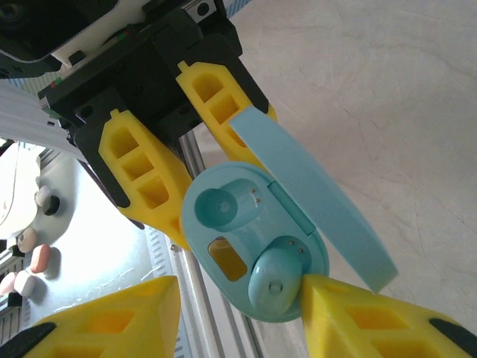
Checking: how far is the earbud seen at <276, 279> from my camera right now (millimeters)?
~86 millimeters
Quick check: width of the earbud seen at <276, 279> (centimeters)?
~1.5 centimeters
